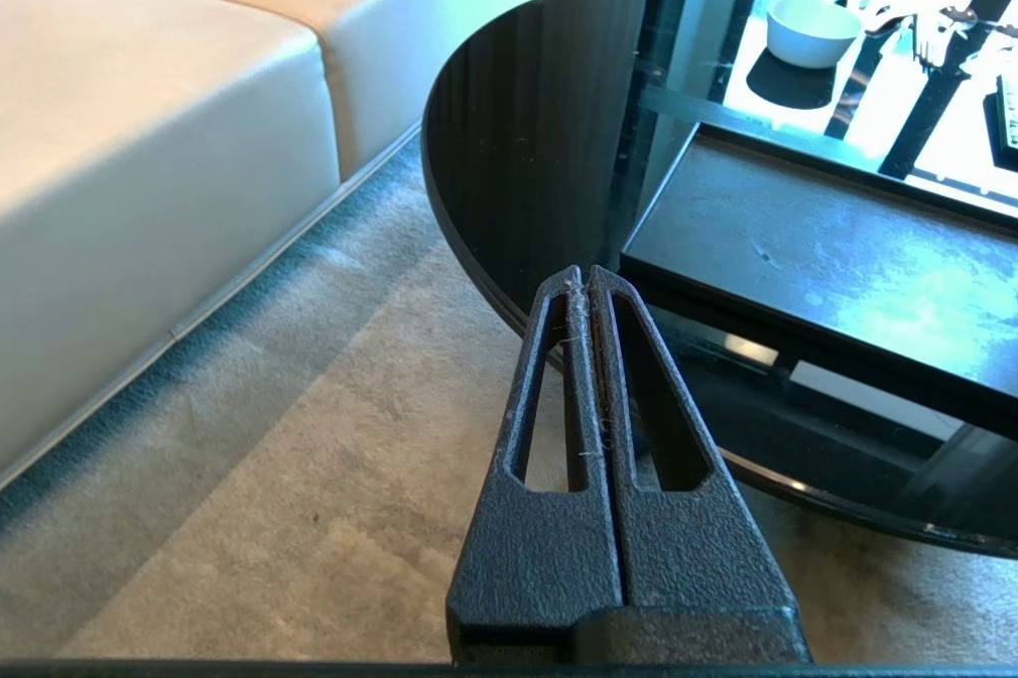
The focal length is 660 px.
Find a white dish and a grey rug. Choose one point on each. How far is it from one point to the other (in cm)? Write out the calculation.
White dish: pixel (812, 26), depth ≈ 87.0 cm
Grey rug: pixel (234, 525), depth ≈ 83.6 cm
Gap across the image ≈ 99.5 cm
Depth gap = 87.0 − 83.6 = 3.4 cm
Straight-line distance = √(gap across the image² + depth gap²) = √(99.5² + 3.4²) = 99.6 cm
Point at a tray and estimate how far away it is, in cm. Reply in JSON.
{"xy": [902, 286], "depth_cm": 55.1}
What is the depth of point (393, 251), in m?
1.195
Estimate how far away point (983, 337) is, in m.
0.515
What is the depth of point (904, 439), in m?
0.453
